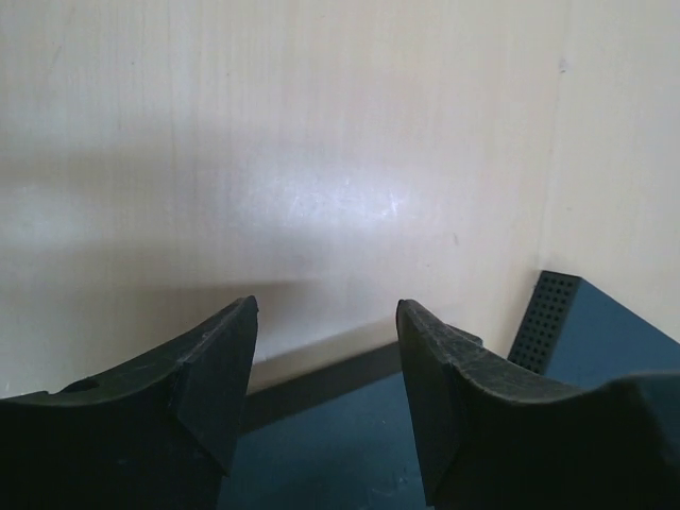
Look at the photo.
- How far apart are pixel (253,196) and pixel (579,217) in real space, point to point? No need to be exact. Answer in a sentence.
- Taking depth into account, pixel (253,196) and pixel (579,217) are 8in apart.
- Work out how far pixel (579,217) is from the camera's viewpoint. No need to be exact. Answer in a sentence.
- In this image, the depth of pixel (579,217) is roughly 10in.
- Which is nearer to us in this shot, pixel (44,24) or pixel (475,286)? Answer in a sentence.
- Of pixel (44,24) and pixel (475,286), the shallower in depth is pixel (44,24).
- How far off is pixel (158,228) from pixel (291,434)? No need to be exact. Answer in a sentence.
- The vector from pixel (291,434) to pixel (158,228) has a length of 3in.
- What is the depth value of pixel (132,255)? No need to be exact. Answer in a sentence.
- Pixel (132,255) appears at a camera distance of 5in.
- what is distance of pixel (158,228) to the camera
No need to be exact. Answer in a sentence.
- The z-distance from the camera to pixel (158,228) is 6in.
